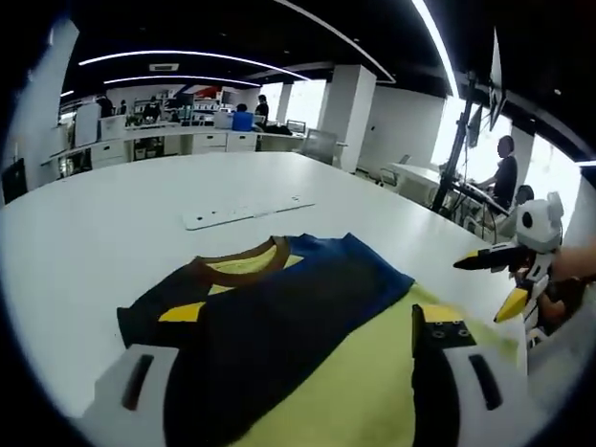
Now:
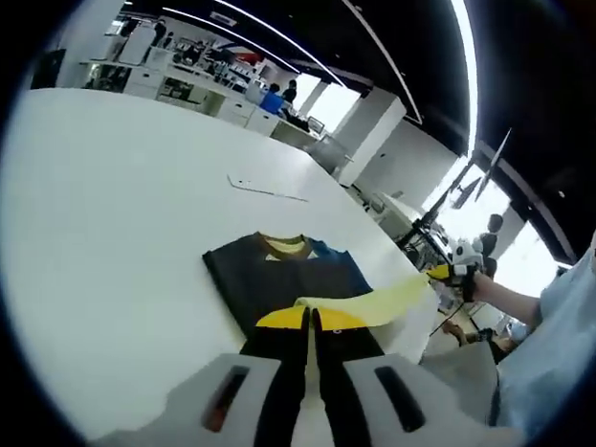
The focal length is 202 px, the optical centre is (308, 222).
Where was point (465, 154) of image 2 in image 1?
[450, 93]
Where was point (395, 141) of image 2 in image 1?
[378, 109]
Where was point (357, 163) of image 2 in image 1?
[352, 145]
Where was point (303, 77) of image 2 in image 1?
[266, 87]
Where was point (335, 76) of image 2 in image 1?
[294, 73]
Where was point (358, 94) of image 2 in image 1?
[323, 81]
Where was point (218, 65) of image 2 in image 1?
[180, 111]
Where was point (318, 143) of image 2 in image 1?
[305, 141]
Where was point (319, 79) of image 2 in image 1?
[281, 84]
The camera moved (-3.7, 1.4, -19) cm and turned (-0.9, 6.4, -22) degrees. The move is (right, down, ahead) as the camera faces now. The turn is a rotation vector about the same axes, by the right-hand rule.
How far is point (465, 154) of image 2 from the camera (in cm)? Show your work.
In image 1: (450, 93)
Lens distortion: too large to triangulate
Depth by eye ≈ 363.9 cm
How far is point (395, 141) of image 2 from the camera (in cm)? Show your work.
In image 1: (378, 109)
Lens distortion: too large to triangulate
Depth by eye ≈ 477.5 cm
